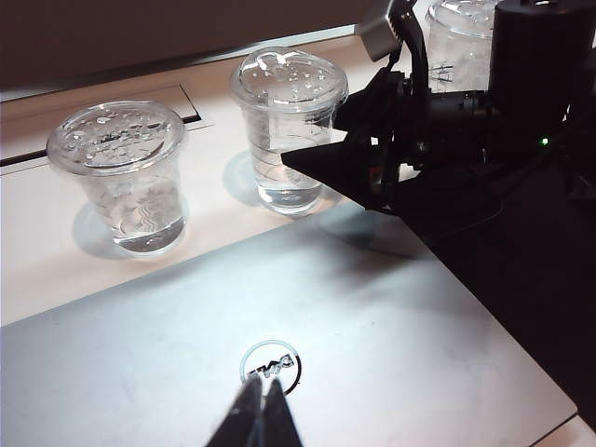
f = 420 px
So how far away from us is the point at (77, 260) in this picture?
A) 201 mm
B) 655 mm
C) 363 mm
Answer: C
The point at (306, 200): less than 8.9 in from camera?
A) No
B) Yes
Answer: A
